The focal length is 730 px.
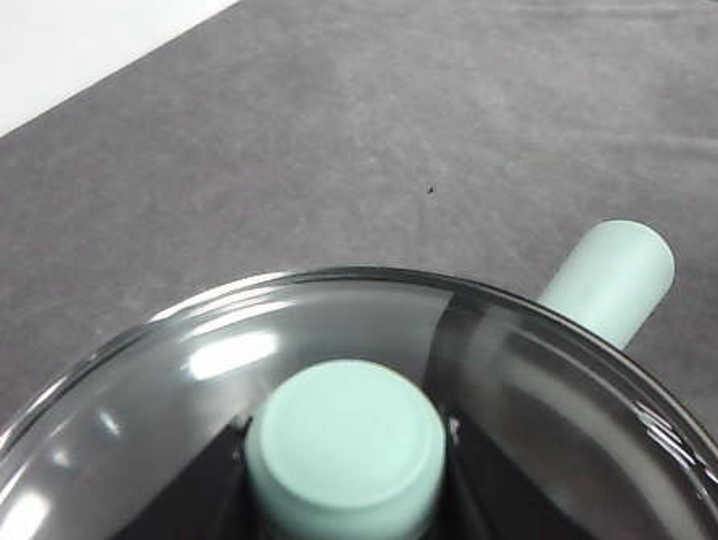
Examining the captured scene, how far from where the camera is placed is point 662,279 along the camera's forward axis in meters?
0.23

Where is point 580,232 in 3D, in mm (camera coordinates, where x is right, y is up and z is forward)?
(128, 21, 424)

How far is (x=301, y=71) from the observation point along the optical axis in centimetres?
56.8

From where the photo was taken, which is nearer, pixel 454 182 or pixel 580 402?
pixel 580 402

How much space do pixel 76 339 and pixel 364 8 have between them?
415 millimetres

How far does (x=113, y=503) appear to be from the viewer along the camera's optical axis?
0.16 meters

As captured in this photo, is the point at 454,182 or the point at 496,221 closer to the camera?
the point at 496,221

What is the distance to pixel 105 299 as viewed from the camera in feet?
1.28

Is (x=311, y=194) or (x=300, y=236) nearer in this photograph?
(x=300, y=236)

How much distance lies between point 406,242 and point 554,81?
21.7cm

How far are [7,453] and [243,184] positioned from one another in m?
0.33

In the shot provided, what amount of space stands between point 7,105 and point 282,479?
487mm

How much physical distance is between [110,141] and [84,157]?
2.2 centimetres

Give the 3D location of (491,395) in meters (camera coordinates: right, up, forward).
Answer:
(0.032, -0.031, 0.180)

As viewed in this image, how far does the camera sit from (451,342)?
187 mm

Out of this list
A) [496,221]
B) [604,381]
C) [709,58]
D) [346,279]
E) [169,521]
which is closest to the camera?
[169,521]

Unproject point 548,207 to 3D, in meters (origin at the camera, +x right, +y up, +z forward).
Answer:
(0.114, 0.038, 0.442)

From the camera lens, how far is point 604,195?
449 millimetres

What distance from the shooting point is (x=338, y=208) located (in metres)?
0.44

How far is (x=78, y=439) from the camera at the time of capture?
160 millimetres

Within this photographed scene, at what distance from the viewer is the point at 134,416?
167mm

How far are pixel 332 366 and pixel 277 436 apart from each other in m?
0.02

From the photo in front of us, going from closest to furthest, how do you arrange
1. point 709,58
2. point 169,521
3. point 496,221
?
point 169,521 < point 496,221 < point 709,58
